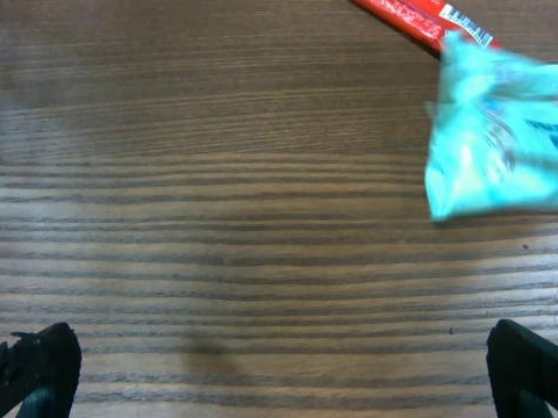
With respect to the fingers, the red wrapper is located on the right.
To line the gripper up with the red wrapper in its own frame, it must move 7.6 centimeters up.
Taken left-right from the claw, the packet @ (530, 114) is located 11.1 centimeters right.
